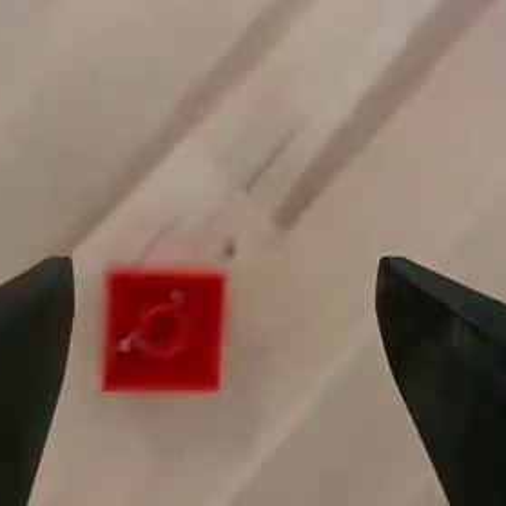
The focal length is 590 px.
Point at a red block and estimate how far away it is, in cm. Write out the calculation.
Position in the image: (165, 329)
Opposite edges: (161, 390), (164, 268)
Span in the image = sqrt((164 - 161)^2 + (390 - 268)^2) = 122 px
Physical span ≈ 3.6 cm
Depth = focal length * physical span / span in the image = 590 * 3.6 / 122 = 17.4 cm
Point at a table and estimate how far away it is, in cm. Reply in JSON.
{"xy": [447, 126], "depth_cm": 19.2}
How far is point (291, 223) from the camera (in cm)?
18.2
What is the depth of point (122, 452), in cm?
17.3
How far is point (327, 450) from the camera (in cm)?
18.4
